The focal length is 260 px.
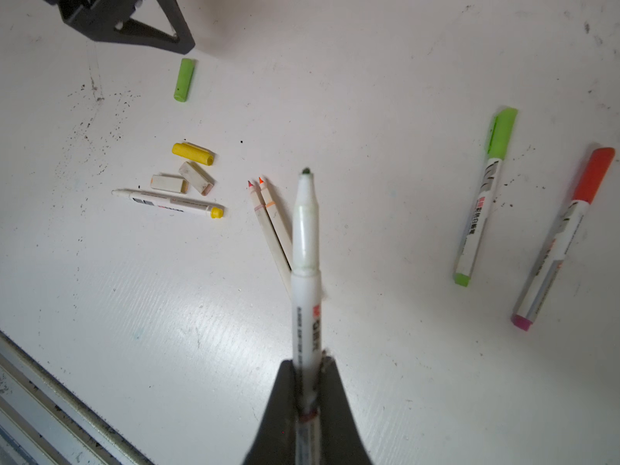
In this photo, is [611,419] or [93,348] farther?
[93,348]

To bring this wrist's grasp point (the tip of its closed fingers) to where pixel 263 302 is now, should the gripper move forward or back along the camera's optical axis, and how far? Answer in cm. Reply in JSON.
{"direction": "forward", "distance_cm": 14.2}

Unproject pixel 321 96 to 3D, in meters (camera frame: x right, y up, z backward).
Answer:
(0.011, 0.126, -0.253)

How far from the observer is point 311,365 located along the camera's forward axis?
0.08 m

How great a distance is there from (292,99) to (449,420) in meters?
0.29

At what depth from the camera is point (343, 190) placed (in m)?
0.24

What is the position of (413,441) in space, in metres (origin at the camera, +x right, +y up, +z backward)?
(0.079, -0.150, -0.205)

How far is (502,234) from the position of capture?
0.696 ft

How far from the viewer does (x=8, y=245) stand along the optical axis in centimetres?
29.5

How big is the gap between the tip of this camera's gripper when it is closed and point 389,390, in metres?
0.15

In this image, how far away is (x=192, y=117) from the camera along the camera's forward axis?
275 millimetres

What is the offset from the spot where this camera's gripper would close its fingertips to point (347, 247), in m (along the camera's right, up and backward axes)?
(0.035, 0.036, -0.136)

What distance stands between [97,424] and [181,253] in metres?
0.17

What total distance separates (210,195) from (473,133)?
0.25m

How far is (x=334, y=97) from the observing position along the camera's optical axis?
0.25 metres

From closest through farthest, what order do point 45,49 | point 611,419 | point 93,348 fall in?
point 611,419
point 93,348
point 45,49

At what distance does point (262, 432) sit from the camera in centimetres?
6.3

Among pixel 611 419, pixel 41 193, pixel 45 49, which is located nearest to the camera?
pixel 611 419

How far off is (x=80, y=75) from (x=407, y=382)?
0.47 m

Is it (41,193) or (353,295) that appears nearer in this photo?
(353,295)

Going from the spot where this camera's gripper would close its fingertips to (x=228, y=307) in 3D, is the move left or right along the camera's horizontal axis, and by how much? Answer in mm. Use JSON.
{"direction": "left", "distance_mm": 74}

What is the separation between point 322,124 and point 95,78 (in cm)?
28.6

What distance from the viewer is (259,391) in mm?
229

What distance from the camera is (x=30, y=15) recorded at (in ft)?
1.10

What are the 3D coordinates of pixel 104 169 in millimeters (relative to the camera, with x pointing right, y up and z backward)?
(-229, 66, -285)

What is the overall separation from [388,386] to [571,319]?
14.3 cm
